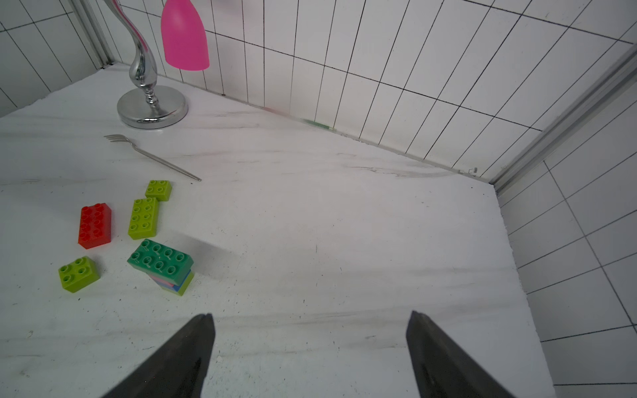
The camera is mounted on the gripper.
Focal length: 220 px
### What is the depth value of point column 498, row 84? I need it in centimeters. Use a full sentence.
Point column 498, row 84 appears at a camera distance of 45.0 cm.

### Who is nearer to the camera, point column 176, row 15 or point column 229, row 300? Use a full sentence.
Of point column 176, row 15 and point column 229, row 300, the camera is closer to point column 229, row 300.

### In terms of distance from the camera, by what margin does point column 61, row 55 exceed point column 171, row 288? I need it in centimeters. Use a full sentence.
Relative to point column 171, row 288, point column 61, row 55 is further back by 28.5 cm.

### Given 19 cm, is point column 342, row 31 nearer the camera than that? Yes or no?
no

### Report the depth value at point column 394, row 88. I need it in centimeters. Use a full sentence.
Seen from the camera, point column 394, row 88 lies at a depth of 51.1 cm.

